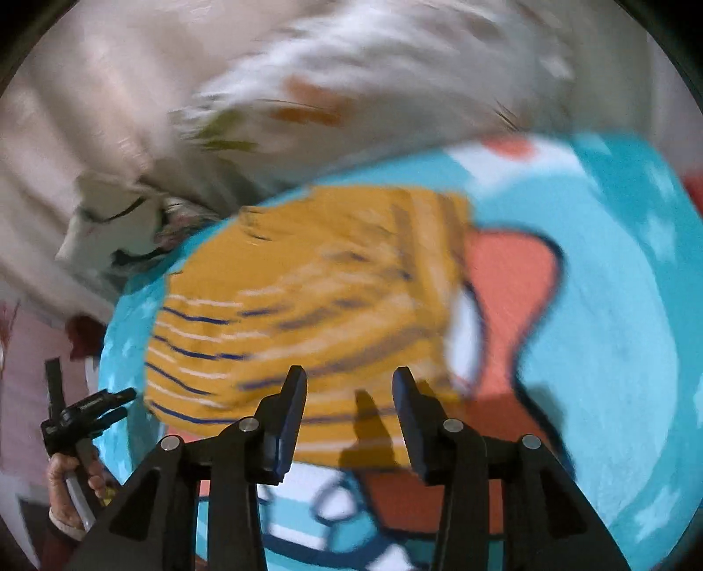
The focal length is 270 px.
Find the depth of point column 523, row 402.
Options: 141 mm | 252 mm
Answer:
141 mm
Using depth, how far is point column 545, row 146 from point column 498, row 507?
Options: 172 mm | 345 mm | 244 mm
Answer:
345 mm
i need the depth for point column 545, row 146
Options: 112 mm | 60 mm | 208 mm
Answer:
208 mm
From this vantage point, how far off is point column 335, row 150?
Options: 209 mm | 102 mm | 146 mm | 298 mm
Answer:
298 mm
